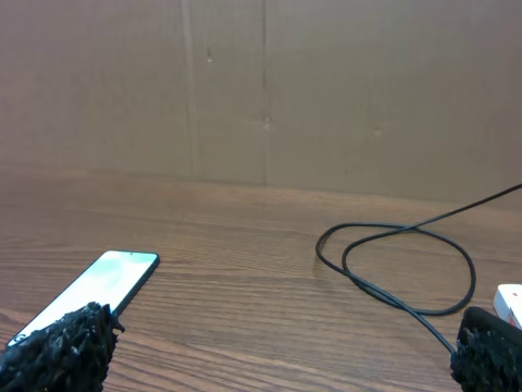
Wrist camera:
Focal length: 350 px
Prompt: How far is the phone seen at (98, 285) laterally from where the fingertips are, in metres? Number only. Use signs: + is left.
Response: +0.211

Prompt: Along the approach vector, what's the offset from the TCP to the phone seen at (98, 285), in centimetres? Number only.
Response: 23.5

